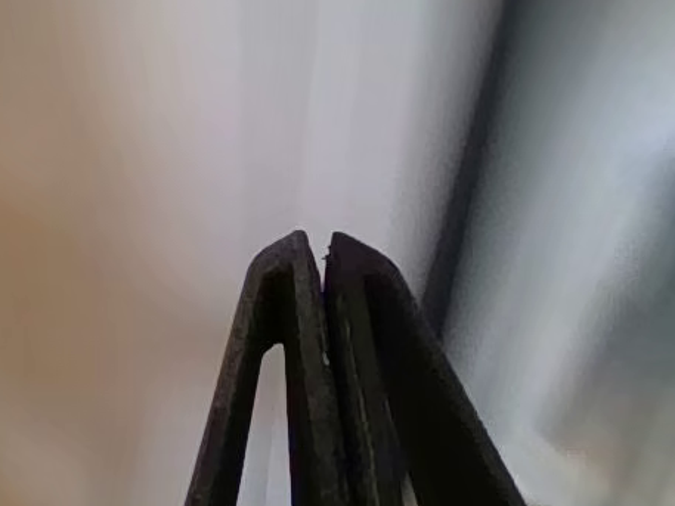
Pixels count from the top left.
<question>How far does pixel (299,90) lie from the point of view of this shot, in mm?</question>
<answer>390 mm</answer>
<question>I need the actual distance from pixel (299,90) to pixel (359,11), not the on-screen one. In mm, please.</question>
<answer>52 mm</answer>
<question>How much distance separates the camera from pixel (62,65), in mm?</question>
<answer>441 mm</answer>
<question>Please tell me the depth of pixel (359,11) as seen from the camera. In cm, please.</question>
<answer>34.8 cm</answer>
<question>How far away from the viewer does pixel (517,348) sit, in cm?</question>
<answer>40.7 cm</answer>
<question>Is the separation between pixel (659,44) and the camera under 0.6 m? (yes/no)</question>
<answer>Yes</answer>
